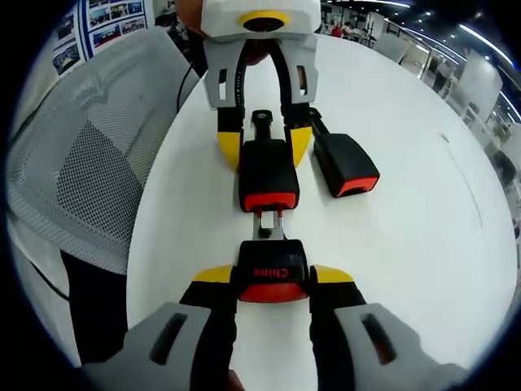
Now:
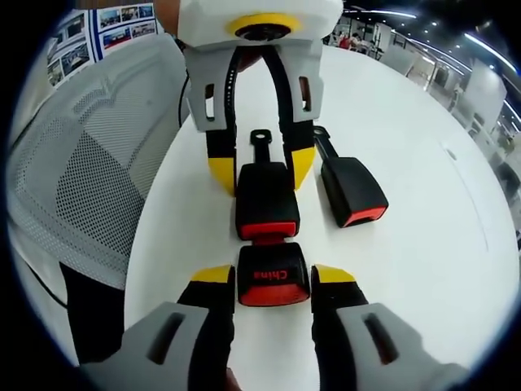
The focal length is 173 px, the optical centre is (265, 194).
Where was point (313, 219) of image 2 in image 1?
[309, 189]
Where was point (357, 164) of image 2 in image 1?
[348, 140]
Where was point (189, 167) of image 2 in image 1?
[190, 146]
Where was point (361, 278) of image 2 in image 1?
[356, 245]
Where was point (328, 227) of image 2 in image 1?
[323, 197]
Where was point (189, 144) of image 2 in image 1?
[189, 126]
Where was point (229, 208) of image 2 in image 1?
[232, 179]
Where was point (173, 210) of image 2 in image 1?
[176, 186]
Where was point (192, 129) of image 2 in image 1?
[191, 113]
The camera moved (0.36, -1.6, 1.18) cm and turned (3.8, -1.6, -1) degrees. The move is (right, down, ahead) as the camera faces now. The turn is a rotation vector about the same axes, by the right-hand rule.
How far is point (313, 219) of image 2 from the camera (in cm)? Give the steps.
In image 1: (309, 189)
Lens distortion: small
With the camera's turn undone = (309, 189) rotated by (-3.8, 1.6, 1) degrees = (314, 201)
Shift in y = 201 - 219 = -18 px
Pixels from centre = 201 - 194 = 7 px
Depth = (focal length · move down - pixels from centre · move ahead) / shift = (173 · (-1.6) - 7 · 1.18) / (-18) = (-276.8 - 8.26) / (-18) = -285.06 / (-18) = 15.8 cm
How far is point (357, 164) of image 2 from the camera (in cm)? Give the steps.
In image 1: (348, 140)
Lens distortion: too large to triangulate
Depth ≈ 15.8 cm
